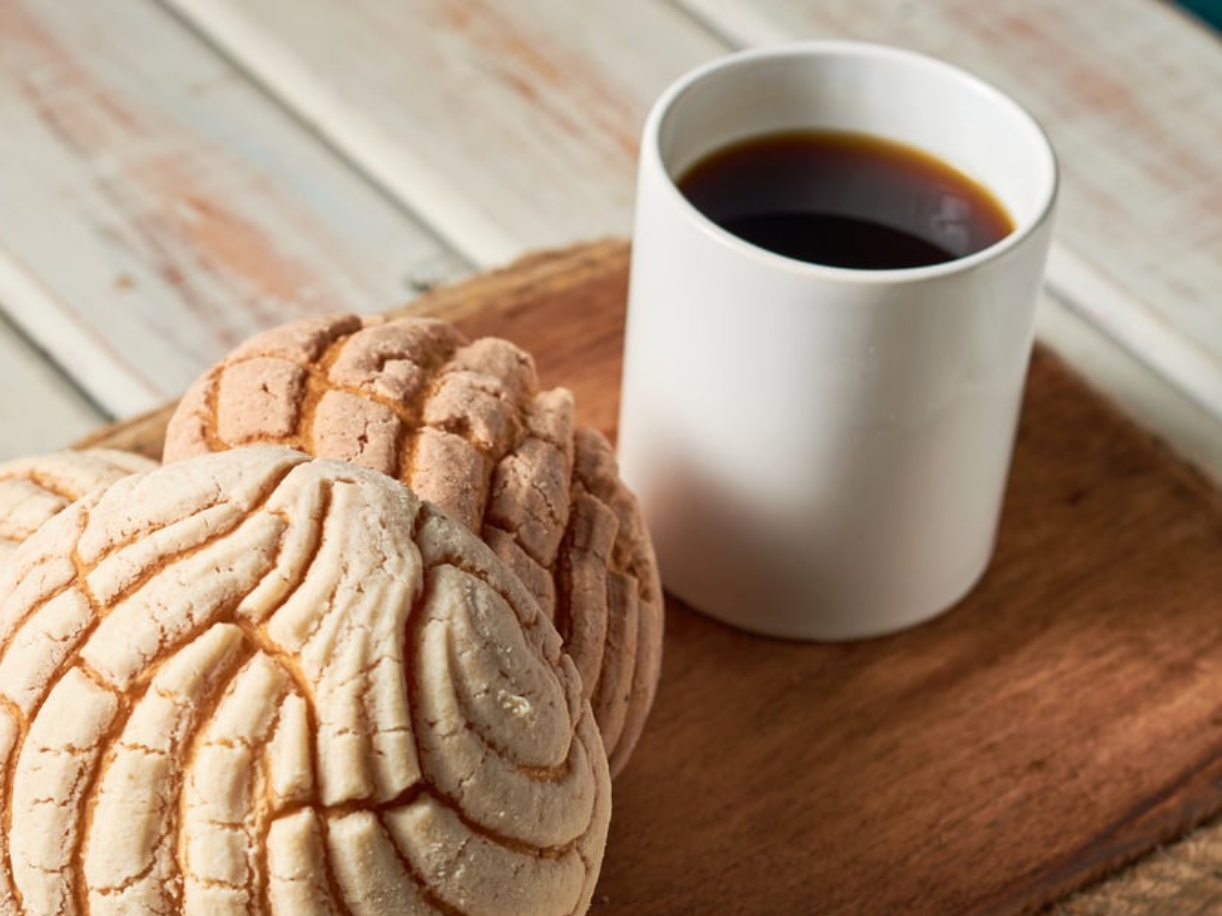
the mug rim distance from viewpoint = 71 cm.
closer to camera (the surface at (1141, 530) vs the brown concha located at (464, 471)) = The brown concha located at (464, 471).
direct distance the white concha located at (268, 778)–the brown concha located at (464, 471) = 9 cm.
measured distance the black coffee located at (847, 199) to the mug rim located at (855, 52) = 3 cm.
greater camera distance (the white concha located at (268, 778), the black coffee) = The black coffee.
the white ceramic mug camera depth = 67 cm.
